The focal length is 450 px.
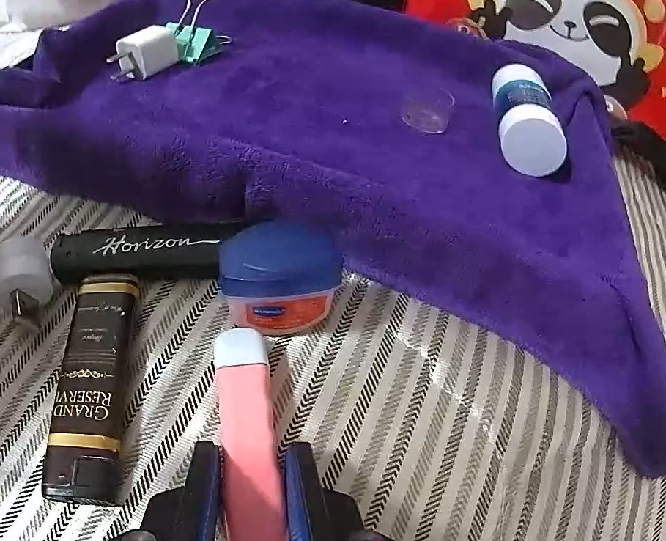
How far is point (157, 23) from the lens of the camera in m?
0.293

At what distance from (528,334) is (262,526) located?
0.108 metres

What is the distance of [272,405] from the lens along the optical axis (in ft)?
0.396

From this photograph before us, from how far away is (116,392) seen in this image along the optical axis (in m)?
0.117

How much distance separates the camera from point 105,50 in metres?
0.258

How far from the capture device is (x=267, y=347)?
0.467 ft

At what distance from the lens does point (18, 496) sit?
0.316ft

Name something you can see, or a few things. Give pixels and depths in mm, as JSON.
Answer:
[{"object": "blue-lidded jar", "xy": [280, 286], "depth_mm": 122}, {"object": "pink tube", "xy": [250, 466], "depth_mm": 104}]

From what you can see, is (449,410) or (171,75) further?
(171,75)

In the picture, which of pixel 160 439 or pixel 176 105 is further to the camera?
pixel 176 105

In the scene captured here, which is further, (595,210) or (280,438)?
(595,210)

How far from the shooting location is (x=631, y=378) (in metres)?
0.128

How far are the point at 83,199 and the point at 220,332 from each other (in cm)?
9.7

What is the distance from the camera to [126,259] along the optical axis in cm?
14.6

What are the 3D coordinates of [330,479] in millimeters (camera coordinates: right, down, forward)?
(1, 58, 118)

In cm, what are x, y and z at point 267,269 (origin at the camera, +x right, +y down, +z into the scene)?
(-1.8, 0.0, 12.0)

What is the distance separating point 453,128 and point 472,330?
0.428 ft

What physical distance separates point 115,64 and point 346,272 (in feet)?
0.741
